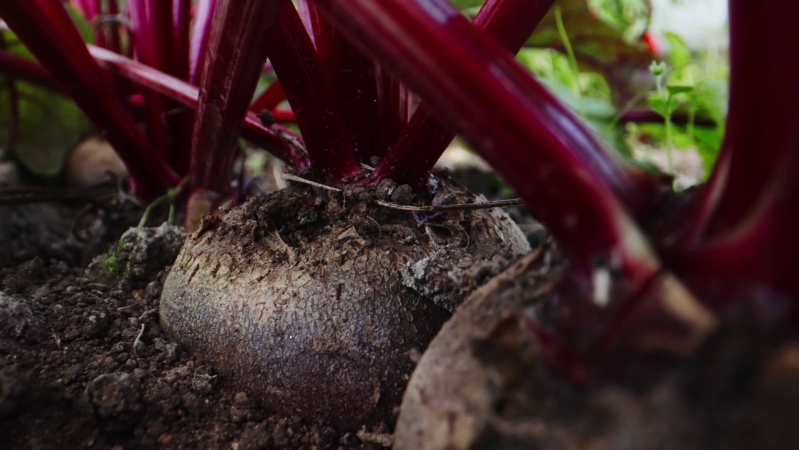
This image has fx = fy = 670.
Q1. depth from camera for the purple red stalk seen at x=190, y=99
1) 11.3 centimetres
2) 16.5 centimetres
3) 24.0 centimetres
4) 7.7 centimetres
A1. 2

